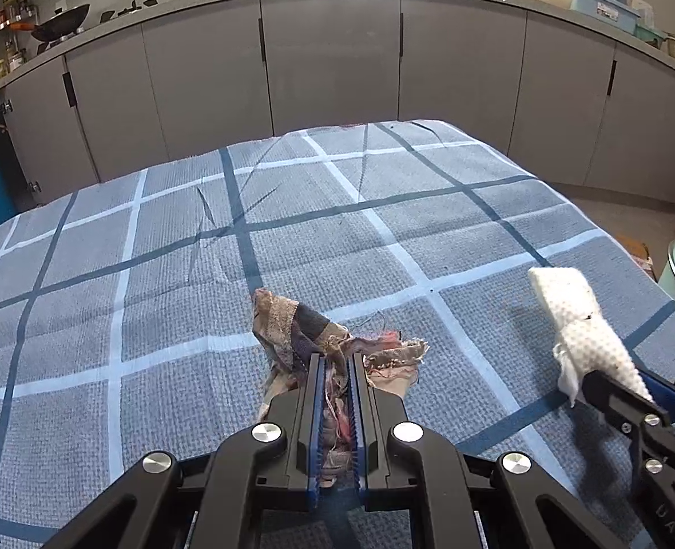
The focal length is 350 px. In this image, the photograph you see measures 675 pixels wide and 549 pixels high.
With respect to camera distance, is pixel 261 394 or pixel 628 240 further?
pixel 628 240

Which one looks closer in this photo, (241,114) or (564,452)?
(564,452)

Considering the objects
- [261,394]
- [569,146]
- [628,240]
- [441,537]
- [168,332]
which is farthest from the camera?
[569,146]

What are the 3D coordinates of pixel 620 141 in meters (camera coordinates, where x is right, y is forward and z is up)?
(1.169, 1.023, 0.551)

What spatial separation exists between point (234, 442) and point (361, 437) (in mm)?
30

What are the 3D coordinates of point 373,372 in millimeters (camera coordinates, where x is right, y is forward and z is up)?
(13, 125, -36)

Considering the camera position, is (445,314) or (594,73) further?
(594,73)

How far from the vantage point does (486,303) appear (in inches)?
8.48

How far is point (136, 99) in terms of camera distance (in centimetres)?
100.8

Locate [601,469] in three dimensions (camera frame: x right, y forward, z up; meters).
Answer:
(0.138, 0.123, -0.100)

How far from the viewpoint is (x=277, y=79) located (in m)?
1.000

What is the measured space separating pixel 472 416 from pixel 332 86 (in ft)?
3.587

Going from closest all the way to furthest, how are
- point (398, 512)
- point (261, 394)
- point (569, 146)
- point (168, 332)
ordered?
point (398, 512) < point (261, 394) < point (168, 332) < point (569, 146)

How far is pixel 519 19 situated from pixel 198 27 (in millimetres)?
1026

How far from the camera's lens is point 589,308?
150 millimetres

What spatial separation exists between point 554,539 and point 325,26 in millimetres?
1161

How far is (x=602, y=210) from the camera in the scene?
3.908ft

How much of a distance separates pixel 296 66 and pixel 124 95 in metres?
0.643

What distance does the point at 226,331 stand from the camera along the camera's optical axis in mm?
200

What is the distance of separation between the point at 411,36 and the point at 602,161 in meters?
0.937

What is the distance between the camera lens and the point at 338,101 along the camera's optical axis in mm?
1055

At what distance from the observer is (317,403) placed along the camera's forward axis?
0.091 m

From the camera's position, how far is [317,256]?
25.0cm
